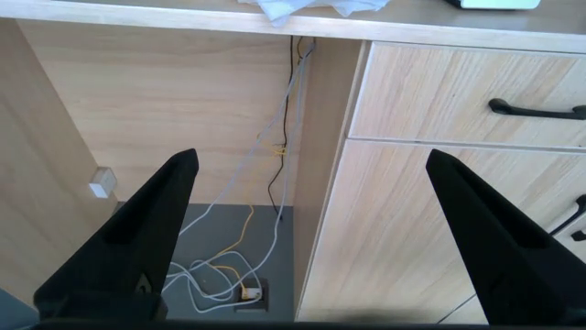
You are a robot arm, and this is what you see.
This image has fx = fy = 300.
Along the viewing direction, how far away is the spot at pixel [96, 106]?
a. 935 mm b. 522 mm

a

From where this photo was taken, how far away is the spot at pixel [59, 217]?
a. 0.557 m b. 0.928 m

b

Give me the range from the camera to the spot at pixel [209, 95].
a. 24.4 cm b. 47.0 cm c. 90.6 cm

c

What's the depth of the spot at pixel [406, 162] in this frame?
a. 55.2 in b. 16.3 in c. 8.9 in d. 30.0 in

b

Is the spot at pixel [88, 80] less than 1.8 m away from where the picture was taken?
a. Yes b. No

a

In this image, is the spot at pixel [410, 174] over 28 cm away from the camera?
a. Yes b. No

a

